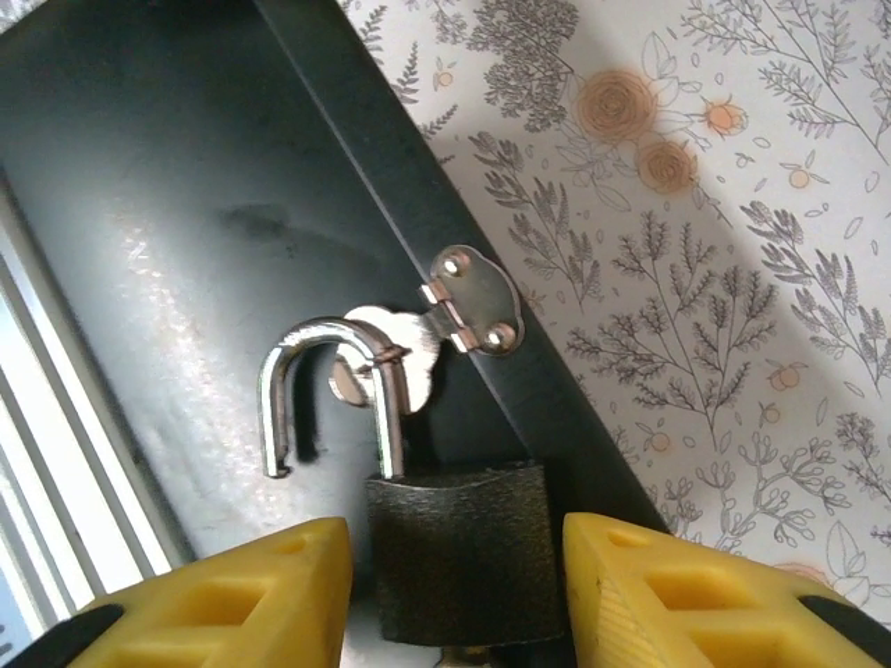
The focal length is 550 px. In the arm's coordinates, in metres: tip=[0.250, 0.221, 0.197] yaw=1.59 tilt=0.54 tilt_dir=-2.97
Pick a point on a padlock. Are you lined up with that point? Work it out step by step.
Padlock: at (457, 557)
Spot straight below the gripper: (456, 540)
Error right in the picture ≈ 0.000 m
Error up in the picture ≈ -0.002 m
Picture right, in the arm's axes = (cos(yaw), sin(yaw)) = (cos(1.59), sin(1.59)) = (-0.019, 1.000)
Picture up, in the arm's axes = (-sin(yaw), cos(yaw)) = (-1.000, -0.019)
Move = error right · picture right + error up · picture up = 0.000 · (-0.019, 1.000) + (-0.002) · (-1.000, -0.019) = (0.002, 0.000) m
Target = tip + move = (0.250, 0.221) + (0.002, 0.000) = (0.252, 0.221) m
Length of the move = √(0.002² + 0.000²) = 0.002 m
Lined up (within 0.02 m)? 0.002 < 0.02, so yes
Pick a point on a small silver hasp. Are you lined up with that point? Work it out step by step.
Small silver hasp: at (474, 308)
Spot straight below the gripper: (456, 540)
Error right in the picture ≈ 0.004 m
Error up in the picture ≈ 0.041 m
Picture right, in the arm's axes = (cos(yaw), sin(yaw)) = (cos(1.59), sin(1.59)) = (-0.019, 1.000)
Picture up, in the arm's axes = (-sin(yaw), cos(yaw)) = (-1.000, -0.019)
Move = error right · picture right + error up · picture up = 0.004 · (-0.019, 1.000) + 0.041 · (-1.000, -0.019) = (-0.041, 0.003) m
Target = tip + move = (0.250, 0.221) + (-0.041, 0.003) = (0.209, 0.224) m
Length of the move = √((-0.041)² + 0.003²) = 0.041 m
Lined up (within 0.02 m)? 0.041 ≥ 0.02, so no
